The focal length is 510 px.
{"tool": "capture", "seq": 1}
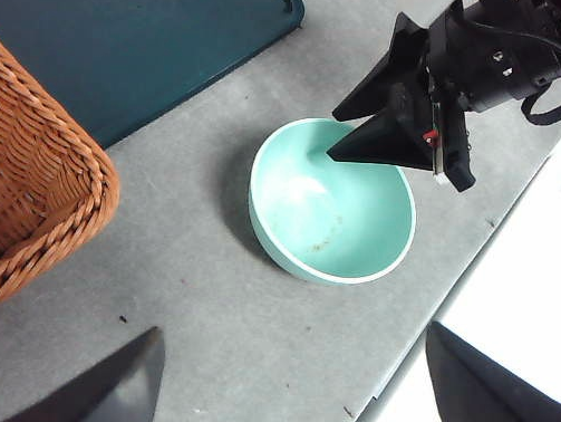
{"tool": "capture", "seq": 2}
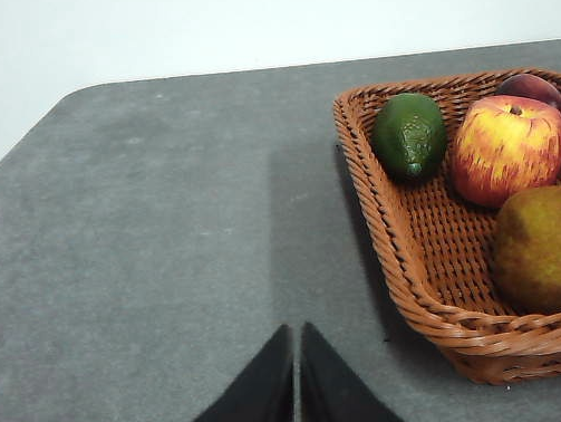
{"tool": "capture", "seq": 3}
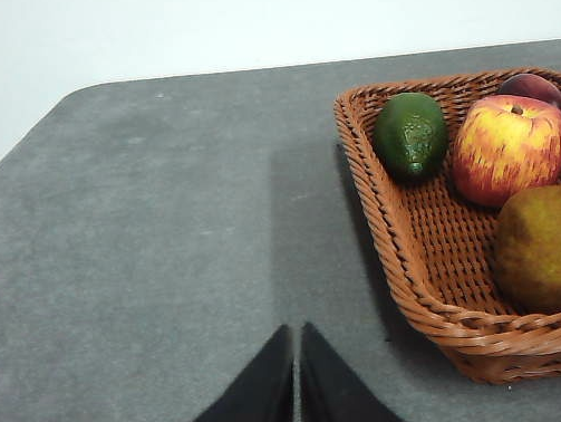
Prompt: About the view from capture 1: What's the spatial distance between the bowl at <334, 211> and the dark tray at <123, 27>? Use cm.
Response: 21.5 cm.

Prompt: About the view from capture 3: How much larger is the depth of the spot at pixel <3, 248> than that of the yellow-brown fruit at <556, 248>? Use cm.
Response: 14.2 cm.

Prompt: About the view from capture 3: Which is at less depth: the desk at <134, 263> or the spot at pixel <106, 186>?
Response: The desk at <134, 263>.

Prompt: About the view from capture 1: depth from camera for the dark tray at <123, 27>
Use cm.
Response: 39.5 cm.

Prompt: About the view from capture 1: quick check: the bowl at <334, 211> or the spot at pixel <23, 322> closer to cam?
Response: The spot at pixel <23, 322>.

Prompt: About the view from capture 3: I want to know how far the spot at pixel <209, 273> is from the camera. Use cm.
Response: 33.5 cm.

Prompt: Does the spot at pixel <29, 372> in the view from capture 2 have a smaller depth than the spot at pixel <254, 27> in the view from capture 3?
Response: Yes.

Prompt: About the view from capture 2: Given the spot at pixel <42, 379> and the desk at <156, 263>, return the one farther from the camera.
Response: The desk at <156, 263>.

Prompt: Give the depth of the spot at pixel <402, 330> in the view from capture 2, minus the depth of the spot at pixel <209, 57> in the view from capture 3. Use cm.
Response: -42.3 cm.

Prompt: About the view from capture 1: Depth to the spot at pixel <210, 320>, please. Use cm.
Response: 33.2 cm.

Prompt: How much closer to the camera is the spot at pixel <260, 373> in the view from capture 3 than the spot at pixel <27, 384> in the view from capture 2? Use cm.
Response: 17.4 cm.

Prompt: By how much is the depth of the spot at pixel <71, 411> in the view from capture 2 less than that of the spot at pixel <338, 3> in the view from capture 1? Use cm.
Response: 24.5 cm.

